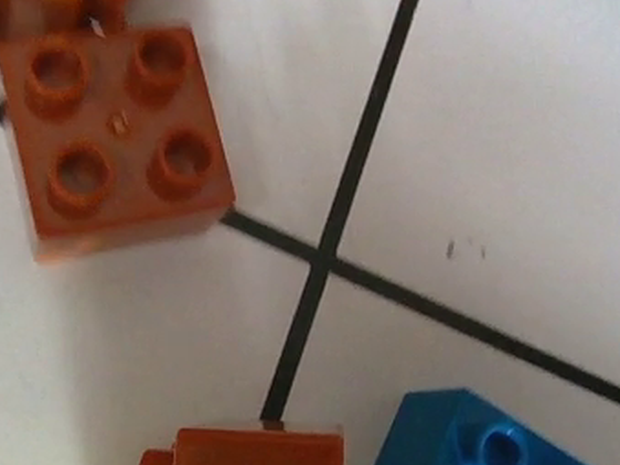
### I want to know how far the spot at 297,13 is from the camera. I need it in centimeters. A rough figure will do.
Maybe 15 cm.

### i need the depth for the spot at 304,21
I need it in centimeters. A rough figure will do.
The spot at 304,21 sits about 15 cm away.

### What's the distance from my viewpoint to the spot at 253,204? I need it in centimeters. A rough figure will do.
It's about 14 cm away.

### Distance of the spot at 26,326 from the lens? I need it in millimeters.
That's 115 mm.

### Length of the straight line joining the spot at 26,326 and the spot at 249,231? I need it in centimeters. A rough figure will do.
Approximately 4 cm.

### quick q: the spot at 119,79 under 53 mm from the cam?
no

